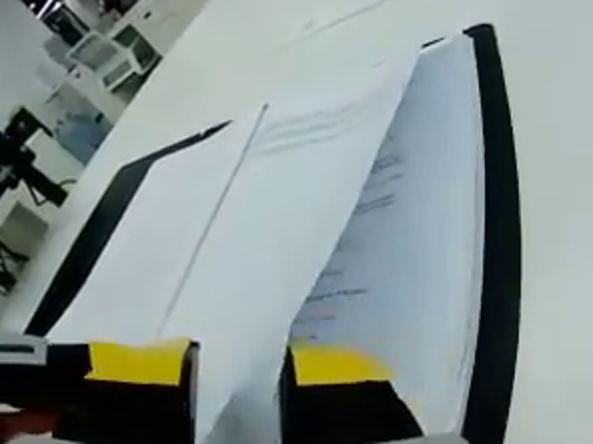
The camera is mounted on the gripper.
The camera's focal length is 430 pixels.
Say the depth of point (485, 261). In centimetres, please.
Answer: 16.5 centimetres
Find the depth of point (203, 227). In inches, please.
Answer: 12.0 inches
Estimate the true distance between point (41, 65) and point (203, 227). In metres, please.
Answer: 4.659 metres
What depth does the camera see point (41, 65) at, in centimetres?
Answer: 374.0 centimetres
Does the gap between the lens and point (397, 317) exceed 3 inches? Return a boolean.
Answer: true
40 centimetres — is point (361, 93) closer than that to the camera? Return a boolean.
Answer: true
